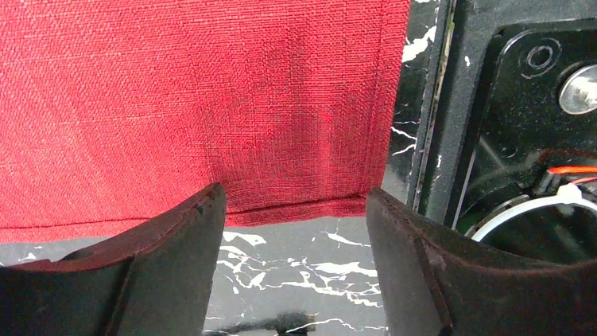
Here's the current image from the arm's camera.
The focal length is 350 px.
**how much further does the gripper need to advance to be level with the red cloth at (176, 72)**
~20 mm

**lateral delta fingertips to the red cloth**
43 mm left

